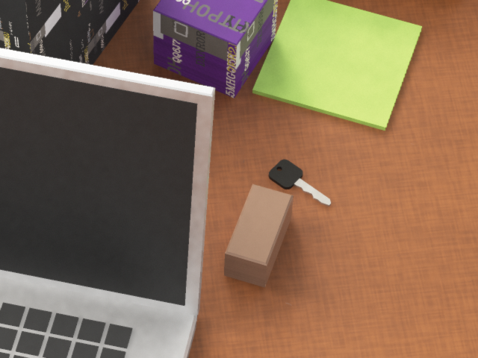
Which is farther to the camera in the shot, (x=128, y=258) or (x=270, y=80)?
(x=270, y=80)

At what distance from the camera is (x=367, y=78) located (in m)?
1.33

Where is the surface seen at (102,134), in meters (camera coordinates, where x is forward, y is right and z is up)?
(1.087, -0.085, 0.028)

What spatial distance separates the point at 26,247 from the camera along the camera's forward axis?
3.871 feet

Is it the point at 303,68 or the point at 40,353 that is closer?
the point at 40,353

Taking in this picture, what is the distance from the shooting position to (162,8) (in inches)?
50.63

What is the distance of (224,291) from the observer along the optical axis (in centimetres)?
122.2

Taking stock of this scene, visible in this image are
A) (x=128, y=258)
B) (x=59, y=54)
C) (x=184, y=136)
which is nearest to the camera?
(x=184, y=136)

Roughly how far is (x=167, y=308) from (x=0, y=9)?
236 millimetres

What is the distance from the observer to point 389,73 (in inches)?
52.54

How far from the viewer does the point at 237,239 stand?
121.0 cm

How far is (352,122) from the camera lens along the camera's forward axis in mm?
1311

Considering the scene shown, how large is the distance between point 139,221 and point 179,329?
9.4 cm

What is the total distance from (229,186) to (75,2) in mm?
175

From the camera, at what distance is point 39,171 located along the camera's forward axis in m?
1.12

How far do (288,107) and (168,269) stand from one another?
20.9 cm

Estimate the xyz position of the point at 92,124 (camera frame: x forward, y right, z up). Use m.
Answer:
(1.082, -0.091, 0.034)
